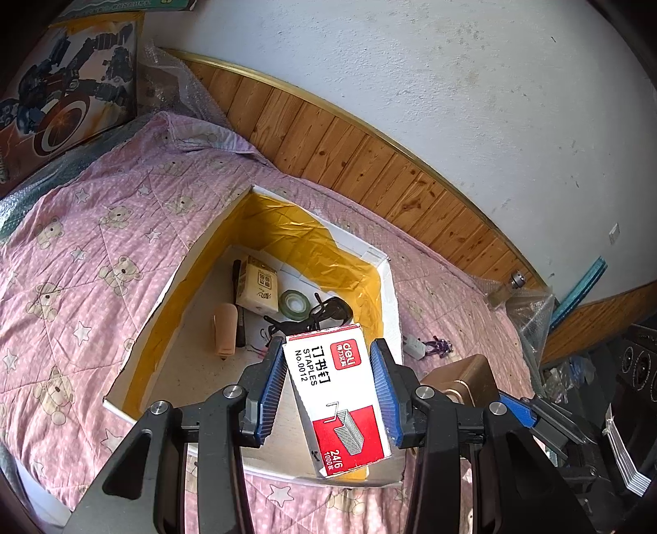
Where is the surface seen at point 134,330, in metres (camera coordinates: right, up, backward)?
(-0.224, -0.060, -0.225)

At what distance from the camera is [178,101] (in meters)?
0.446

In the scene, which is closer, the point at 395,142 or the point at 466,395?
the point at 466,395

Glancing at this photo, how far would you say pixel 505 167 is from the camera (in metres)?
0.566

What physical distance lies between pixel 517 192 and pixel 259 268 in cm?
79.5

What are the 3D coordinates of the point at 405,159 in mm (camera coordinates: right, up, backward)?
(208, 319, -605)

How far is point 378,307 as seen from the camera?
33.3 cm

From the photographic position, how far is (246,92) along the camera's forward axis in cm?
50.3

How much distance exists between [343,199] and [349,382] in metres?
0.648

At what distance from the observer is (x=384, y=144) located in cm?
58.5

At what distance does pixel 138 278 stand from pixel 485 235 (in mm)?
914

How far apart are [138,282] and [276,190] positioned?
0.389 m

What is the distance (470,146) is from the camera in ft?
1.804

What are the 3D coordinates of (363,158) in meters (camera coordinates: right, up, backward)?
(0.093, 0.321, -0.618)

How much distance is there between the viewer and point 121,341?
0.207 metres

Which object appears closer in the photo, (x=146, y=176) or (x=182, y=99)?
(x=146, y=176)

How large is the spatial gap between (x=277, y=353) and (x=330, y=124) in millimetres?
626

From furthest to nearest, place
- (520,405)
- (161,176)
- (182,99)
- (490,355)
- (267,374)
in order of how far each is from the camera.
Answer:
(490,355)
(182,99)
(161,176)
(520,405)
(267,374)

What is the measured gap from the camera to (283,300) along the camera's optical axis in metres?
0.362

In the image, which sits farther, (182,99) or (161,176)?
(182,99)

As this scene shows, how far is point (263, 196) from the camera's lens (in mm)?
320

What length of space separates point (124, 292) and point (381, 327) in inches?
12.99

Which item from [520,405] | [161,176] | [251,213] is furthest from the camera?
[161,176]
